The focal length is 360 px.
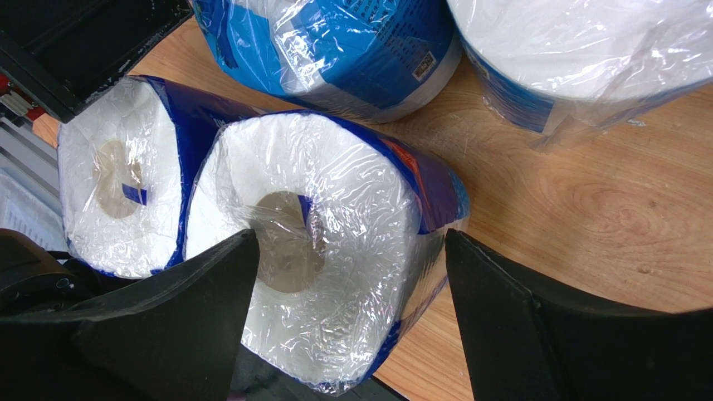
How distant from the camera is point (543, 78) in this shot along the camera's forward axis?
10.6 cm

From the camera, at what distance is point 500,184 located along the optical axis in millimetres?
209

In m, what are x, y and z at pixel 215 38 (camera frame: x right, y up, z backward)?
(-0.056, 0.066, -0.147)

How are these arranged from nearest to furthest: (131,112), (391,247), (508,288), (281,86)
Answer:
(508,288) < (391,247) < (281,86) < (131,112)

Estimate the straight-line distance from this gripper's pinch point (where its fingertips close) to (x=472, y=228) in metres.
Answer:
0.100

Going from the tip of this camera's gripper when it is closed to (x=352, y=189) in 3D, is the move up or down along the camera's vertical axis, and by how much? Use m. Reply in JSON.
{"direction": "up", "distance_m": 0.020}

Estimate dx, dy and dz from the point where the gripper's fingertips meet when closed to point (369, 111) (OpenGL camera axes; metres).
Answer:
(0.010, 0.063, -0.038)

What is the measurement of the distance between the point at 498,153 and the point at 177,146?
0.171 m

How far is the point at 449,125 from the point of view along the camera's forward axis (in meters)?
0.219

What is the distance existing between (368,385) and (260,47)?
0.225 m

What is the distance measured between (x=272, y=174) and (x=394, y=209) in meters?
0.049

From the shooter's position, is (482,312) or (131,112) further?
(131,112)

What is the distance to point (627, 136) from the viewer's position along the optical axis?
0.183 m

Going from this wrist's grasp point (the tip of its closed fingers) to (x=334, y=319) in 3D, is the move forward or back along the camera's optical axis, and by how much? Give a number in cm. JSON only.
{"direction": "back", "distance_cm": 2.0}

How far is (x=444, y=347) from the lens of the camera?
0.228 metres

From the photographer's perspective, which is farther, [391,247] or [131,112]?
[131,112]

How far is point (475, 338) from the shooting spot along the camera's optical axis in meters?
0.112

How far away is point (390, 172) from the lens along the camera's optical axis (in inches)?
4.68

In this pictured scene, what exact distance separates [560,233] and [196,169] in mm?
193

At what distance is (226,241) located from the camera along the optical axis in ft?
0.430

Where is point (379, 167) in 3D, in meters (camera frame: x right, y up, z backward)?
(0.009, 0.010, -0.120)

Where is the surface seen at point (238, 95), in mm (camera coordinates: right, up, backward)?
(-90, 82, -284)

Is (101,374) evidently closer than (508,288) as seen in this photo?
Yes

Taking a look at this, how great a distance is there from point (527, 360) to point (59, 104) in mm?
183

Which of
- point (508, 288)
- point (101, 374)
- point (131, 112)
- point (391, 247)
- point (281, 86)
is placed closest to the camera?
point (101, 374)

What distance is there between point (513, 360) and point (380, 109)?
0.455ft

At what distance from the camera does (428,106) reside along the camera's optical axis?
0.734ft
